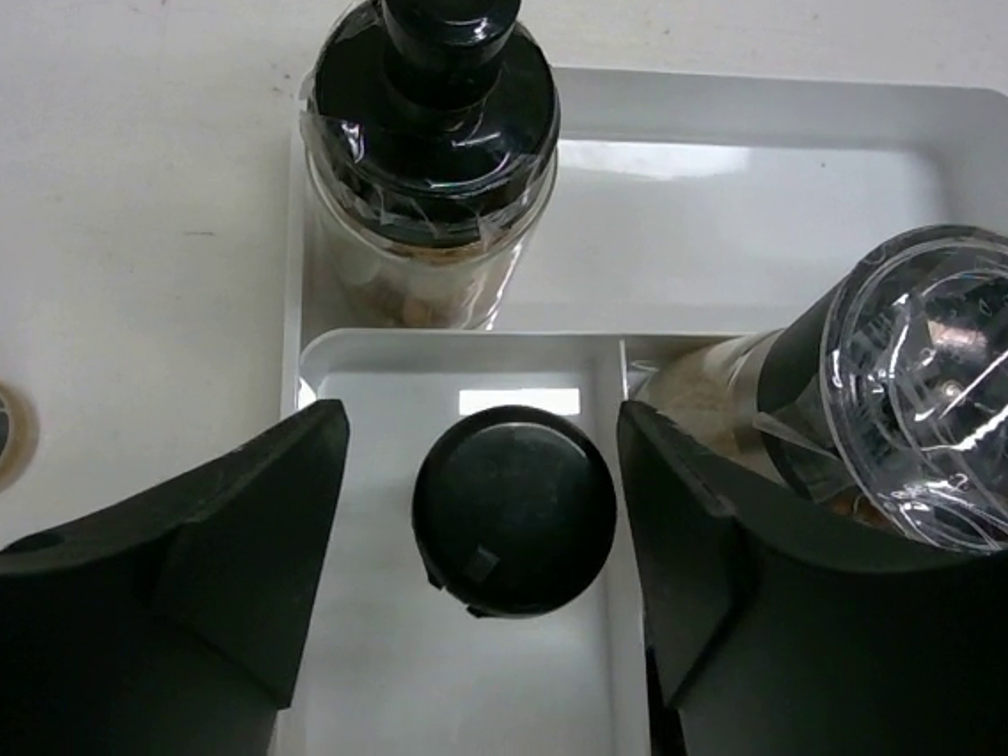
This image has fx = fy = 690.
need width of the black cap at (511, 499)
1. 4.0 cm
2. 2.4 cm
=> 1
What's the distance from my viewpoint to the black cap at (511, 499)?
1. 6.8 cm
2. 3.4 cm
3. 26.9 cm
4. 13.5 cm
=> 4
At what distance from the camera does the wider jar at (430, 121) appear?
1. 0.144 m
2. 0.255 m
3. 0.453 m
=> 1
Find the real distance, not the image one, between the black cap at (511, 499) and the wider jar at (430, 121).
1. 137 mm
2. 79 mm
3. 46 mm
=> 2
